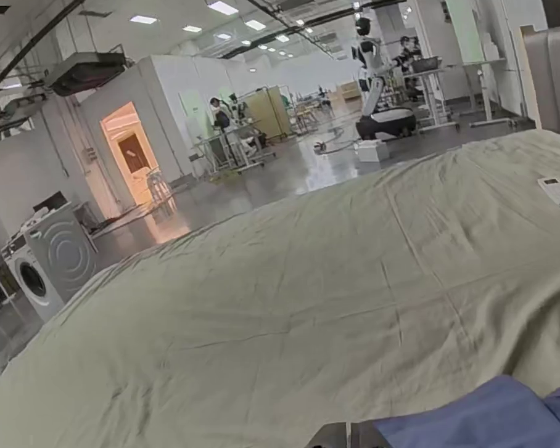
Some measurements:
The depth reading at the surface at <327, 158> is 4371 millimeters.
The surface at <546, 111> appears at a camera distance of 893 millimeters.
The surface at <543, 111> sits 913 millimeters from the camera.
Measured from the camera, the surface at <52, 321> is 1163 millimeters away.
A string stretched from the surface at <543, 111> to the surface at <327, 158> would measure 3494 millimeters.
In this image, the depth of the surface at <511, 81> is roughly 2979 millimeters.
